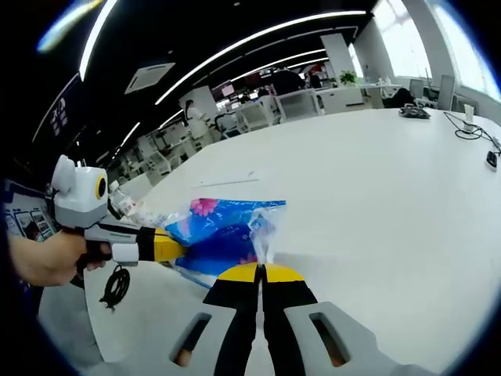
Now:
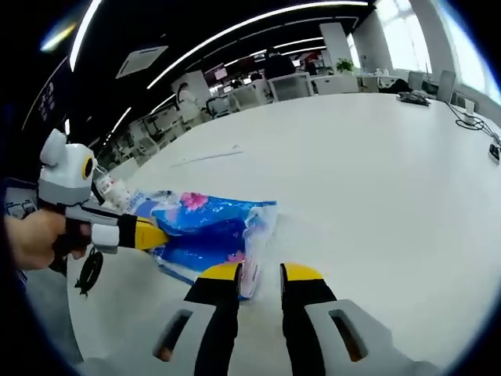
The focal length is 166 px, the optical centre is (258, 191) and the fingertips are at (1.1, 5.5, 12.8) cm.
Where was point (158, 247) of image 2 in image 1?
[178, 259]
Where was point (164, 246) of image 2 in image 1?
[183, 257]
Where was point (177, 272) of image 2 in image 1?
[199, 280]
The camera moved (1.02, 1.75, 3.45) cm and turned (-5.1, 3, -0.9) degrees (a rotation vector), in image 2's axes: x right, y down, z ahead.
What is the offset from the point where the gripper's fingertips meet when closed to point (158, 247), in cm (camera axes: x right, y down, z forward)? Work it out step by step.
Match in image 1: (178, 259)
Lens distortion: too large to triangulate
Depth by eye: about 17.1 cm
Right of the camera: about -12.5 cm
Down from the camera: about 7.1 cm
From the fingertips = (right, down, depth) - fingertips = (-12.5, 7.1, 17.1) - (1.1, 5.5, 12.8) = (-13.6, 1.6, 4.3) cm
If I closed now, would that point be between the fingertips? no
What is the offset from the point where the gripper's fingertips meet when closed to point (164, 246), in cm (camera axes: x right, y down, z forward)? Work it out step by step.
Match in image 1: (183, 257)
Lens distortion: too large to triangulate
Depth by eye: about 16.9 cm
Right of the camera: about -11.3 cm
Down from the camera: about 6.6 cm
From the fingertips = (right, down, depth) - fingertips = (-11.3, 6.6, 16.9) - (1.1, 5.5, 12.8) = (-12.4, 1.1, 4.1) cm
If I closed now, would that point be between the fingertips? no
